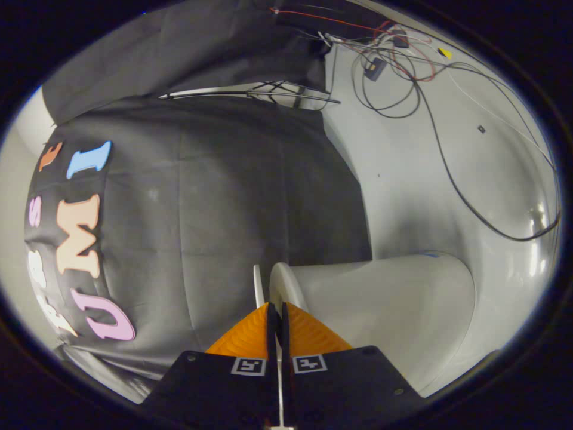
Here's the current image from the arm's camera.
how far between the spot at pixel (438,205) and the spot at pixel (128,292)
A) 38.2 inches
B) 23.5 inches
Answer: A)
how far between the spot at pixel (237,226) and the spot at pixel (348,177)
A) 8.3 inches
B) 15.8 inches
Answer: B)
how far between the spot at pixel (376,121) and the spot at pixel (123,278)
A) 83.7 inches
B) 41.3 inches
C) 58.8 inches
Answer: B)
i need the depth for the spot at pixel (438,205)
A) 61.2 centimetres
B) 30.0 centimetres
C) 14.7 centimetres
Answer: B)
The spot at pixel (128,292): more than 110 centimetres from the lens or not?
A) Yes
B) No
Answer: B)
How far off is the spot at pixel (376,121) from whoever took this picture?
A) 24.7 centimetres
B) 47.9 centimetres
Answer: B)
